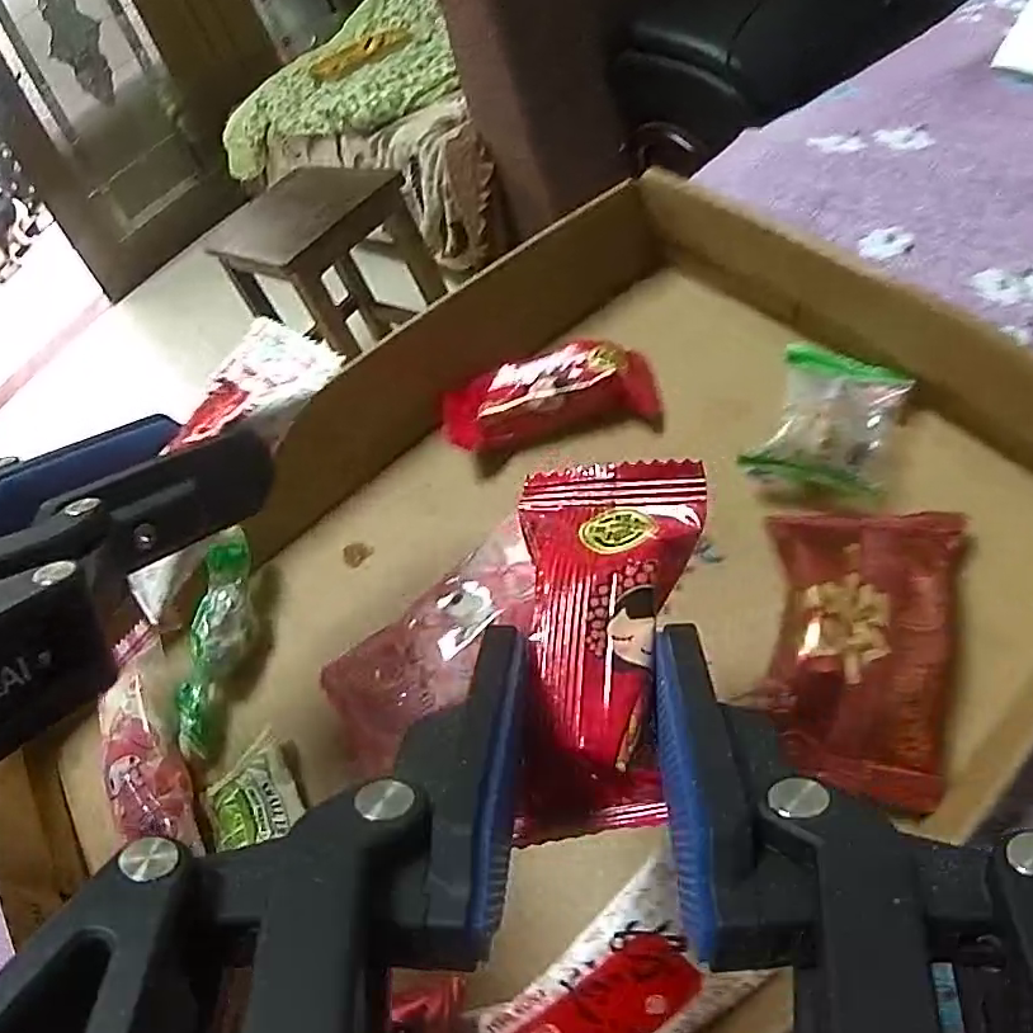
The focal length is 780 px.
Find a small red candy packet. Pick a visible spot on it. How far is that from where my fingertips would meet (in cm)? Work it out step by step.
Where the fingertips would meet: at (596, 658), depth ≈ 12.9 cm
Small red candy packet: at (584, 382), depth ≈ 23.3 cm
Ahead = object depth − fingertip depth = 23.3 − 12.9 = 10.4 cm
Right of the fingertips ≈ -0.3 cm
Down from the fingertips ≈ -5.5 cm
Straight-line distance = √(ahead² + right² + down²) = √(10.4² + (-0.3)² + (-5.5)²) = 11.8 cm
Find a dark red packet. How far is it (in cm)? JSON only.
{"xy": [852, 690], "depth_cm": 15.1}
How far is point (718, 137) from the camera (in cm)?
117.6
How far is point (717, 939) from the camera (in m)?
0.061
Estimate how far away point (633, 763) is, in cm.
10.5
